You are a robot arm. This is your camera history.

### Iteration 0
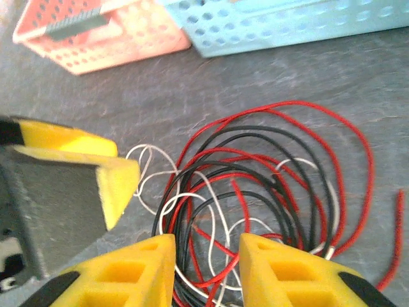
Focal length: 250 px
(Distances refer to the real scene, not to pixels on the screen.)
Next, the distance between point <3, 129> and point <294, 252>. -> 17.2 cm

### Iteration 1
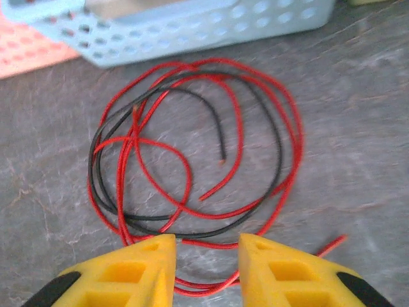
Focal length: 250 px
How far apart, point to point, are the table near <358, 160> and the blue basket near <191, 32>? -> 14.1 cm
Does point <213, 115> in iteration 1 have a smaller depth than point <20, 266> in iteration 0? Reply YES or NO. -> NO
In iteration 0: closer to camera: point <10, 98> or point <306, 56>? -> point <306, 56>
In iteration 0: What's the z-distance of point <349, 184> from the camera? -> 17.4 cm
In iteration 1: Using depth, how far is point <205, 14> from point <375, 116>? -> 12.9 cm
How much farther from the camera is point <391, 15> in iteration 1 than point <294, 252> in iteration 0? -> 9.7 cm
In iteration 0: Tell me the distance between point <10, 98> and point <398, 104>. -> 53.7 cm
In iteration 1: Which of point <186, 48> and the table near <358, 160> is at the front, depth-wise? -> the table near <358, 160>
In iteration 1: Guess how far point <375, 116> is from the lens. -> 16.2 cm
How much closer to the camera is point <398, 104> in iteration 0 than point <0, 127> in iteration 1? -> 7.5 cm
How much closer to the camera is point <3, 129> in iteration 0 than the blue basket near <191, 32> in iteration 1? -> 2.6 cm
